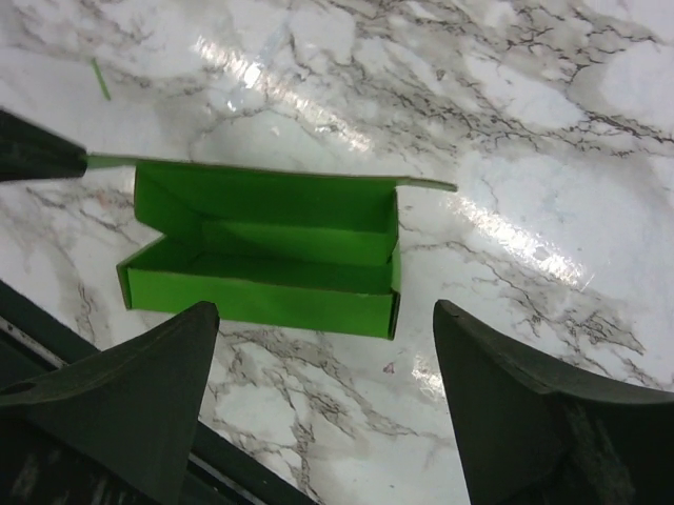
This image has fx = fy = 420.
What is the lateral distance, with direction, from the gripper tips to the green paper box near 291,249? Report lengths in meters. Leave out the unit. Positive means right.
-0.024
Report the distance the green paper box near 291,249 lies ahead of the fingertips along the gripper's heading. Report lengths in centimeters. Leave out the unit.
8.8
